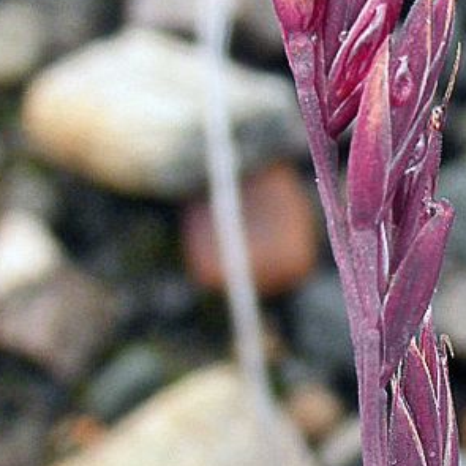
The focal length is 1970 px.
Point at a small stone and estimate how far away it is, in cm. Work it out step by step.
Location: (152, 111)
Endpoints: (22, 108), (297, 120)
Size in pixels = sqrt((297 - 22)**2 + (120 - 108)**2) = 275 px
Real size ~ 2.6 cm
Distance = focal length * real size / size in pixels = 1970 * 2.6 / 275 = 18.6 cm
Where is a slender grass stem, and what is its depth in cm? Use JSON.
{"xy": [272, 435], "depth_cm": 13.5}
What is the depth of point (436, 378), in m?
0.092
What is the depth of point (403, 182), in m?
0.090
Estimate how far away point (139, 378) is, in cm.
18.7
